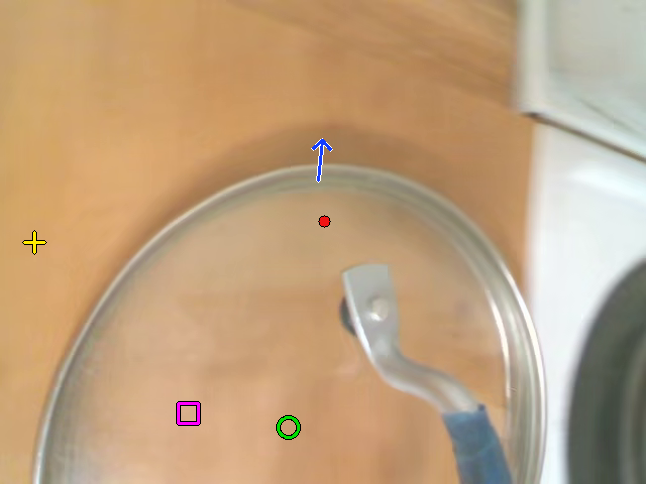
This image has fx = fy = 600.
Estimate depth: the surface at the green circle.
24.9cm
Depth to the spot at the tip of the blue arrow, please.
25.6cm
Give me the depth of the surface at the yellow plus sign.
20.2cm
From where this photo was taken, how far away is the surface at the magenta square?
22.9cm
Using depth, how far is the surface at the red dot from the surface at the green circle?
8.6cm
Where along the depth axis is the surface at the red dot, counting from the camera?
25.6cm
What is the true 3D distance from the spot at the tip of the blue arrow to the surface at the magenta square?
12.2cm
